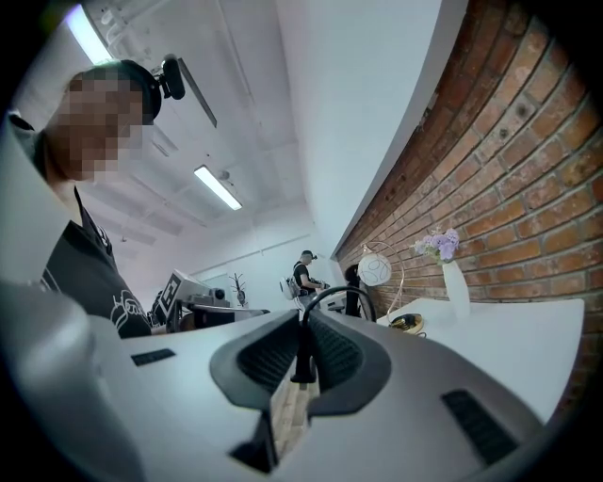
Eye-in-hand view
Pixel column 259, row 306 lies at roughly 297.9 cm from the camera.
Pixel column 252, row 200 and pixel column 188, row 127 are 222.4 cm apart.
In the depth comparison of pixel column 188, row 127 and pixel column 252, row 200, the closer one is pixel column 188, row 127.
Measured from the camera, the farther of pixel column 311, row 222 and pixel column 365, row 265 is pixel column 311, row 222.
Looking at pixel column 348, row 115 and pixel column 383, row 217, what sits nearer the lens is pixel column 348, row 115.
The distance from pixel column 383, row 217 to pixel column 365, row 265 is 53.0 cm.
